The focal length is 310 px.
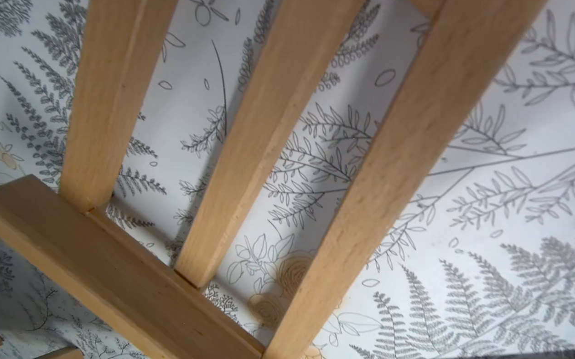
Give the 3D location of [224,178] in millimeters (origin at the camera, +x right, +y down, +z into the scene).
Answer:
(-27, 1, 146)

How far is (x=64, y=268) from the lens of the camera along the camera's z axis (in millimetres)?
164

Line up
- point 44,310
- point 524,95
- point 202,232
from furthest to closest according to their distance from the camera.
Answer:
point 44,310 → point 202,232 → point 524,95

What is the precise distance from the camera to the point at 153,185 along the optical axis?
7.39 inches

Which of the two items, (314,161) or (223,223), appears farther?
(223,223)

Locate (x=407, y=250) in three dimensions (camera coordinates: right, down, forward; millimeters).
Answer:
(56, 30, 131)

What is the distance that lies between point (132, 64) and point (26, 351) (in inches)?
17.56

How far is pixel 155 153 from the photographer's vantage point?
0.177 m

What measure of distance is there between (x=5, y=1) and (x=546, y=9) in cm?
22.6

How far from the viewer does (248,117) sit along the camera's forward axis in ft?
0.428

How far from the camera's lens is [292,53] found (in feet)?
0.376

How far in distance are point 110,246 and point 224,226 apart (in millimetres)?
69

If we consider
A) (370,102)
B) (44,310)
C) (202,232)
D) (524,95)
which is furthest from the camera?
(44,310)

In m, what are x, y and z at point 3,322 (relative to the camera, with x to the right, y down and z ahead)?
(-0.318, 0.156, 0.397)

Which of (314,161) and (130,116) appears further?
(130,116)

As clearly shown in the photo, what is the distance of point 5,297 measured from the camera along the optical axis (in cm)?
35.8

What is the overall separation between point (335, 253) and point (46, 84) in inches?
6.85

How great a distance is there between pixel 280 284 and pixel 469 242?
0.346 ft

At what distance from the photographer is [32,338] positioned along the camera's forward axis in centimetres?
38.5

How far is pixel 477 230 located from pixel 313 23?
0.315 ft

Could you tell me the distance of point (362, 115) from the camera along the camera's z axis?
11.9 centimetres

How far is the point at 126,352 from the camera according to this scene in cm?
30.2

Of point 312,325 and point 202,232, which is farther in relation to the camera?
point 202,232
